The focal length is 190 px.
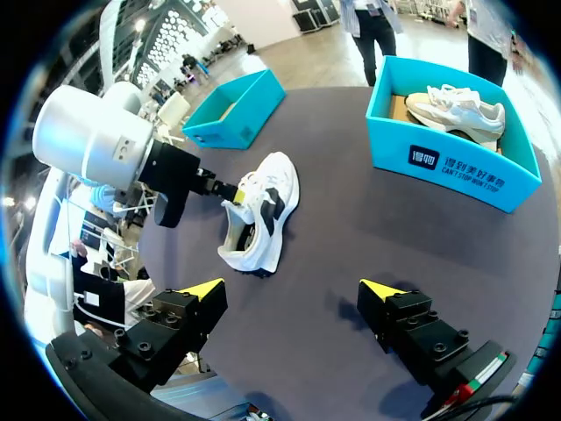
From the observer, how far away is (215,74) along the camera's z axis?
14.127 ft

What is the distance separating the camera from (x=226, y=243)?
1.119ft

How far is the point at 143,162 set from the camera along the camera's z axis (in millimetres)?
163

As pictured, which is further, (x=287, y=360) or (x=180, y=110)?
(x=180, y=110)

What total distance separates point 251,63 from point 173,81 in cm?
402.8

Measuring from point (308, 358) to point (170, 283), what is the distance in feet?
1.739

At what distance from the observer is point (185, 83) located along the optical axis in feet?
16.389

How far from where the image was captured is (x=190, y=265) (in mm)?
505

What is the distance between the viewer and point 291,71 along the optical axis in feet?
7.881

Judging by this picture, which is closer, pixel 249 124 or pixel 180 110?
pixel 249 124

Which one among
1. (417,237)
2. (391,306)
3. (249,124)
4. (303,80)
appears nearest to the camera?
(391,306)

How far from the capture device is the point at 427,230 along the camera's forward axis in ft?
0.912

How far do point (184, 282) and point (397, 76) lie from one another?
888 mm

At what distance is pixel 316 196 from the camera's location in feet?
1.332

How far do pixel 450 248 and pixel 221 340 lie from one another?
0.553m

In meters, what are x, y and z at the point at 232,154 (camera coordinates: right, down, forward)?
(-0.214, -0.216, 0.607)

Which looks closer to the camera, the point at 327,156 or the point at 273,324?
the point at 273,324

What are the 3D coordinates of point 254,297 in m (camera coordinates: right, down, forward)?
(-0.085, 0.183, 0.378)

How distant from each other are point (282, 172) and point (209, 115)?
0.646 meters

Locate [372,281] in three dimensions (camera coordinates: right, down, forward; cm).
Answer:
(14.2, 11.6, 29.2)

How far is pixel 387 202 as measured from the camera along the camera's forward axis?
0.331 metres

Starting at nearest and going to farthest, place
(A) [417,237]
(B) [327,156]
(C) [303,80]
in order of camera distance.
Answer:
(A) [417,237], (B) [327,156], (C) [303,80]

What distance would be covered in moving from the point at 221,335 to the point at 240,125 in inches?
24.03
